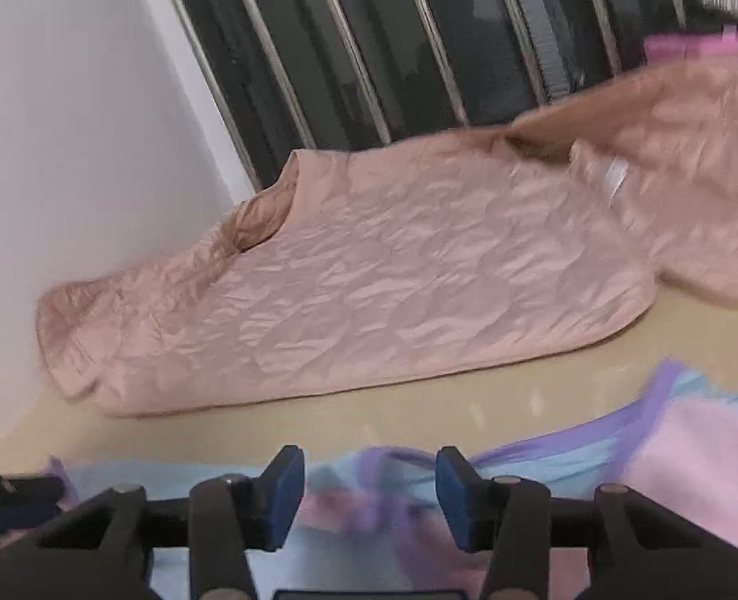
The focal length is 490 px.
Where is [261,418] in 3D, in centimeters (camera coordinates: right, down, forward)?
(-7.3, 7.9, 32.0)

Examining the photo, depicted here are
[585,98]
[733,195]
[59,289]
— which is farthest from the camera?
[59,289]

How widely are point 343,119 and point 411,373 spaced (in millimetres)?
685

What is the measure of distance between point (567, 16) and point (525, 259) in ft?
1.987

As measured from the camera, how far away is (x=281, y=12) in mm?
793

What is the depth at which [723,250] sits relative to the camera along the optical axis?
27.8 cm

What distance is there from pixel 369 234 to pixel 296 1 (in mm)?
540

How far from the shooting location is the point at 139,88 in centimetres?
82.9

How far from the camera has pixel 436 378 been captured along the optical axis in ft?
0.957

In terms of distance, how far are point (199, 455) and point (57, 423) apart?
0.897ft

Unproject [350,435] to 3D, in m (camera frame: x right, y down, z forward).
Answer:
(-0.010, 0.077, 0.274)

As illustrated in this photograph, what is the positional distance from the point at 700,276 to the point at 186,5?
2.989ft

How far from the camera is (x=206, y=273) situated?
24.69 inches

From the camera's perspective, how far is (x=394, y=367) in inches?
12.11

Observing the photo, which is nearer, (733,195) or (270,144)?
(733,195)

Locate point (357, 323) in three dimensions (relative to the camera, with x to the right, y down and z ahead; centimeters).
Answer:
(-0.9, 1.8, 37.9)

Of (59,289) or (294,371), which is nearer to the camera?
(294,371)

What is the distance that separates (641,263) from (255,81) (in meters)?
0.837

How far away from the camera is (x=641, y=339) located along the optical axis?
0.251m

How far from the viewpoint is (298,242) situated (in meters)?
0.636

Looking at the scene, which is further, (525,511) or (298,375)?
(298,375)

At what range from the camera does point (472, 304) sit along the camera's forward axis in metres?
0.339

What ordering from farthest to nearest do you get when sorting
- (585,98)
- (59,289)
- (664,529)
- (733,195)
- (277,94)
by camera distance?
(277,94) → (59,289) → (585,98) → (733,195) → (664,529)
